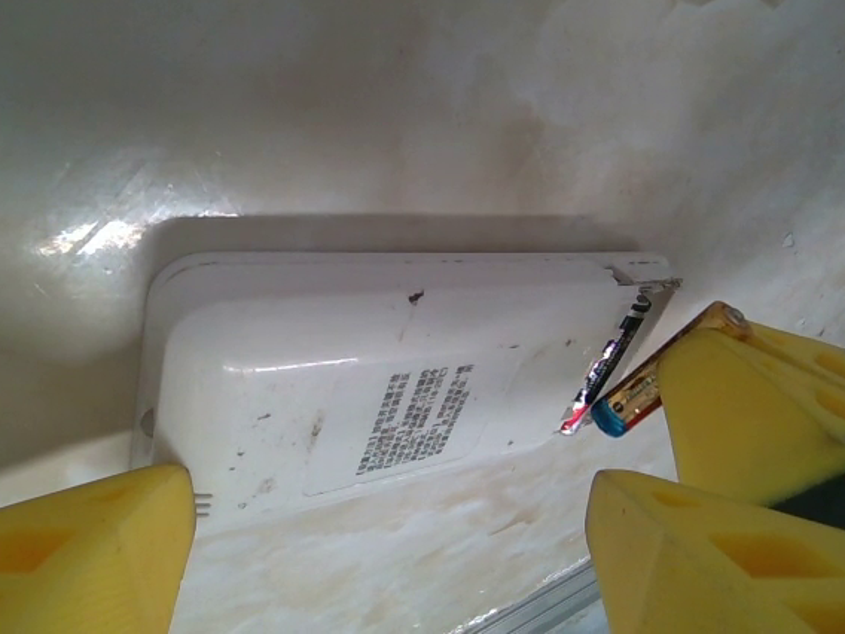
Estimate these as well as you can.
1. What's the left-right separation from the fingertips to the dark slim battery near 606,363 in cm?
For the dark slim battery near 606,363: 5 cm right.
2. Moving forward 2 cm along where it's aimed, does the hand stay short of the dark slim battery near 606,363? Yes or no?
Yes.
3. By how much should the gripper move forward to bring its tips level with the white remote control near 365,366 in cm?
It's 1 cm.
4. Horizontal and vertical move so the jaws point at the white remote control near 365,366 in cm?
Move 0 cm left and 2 cm up.
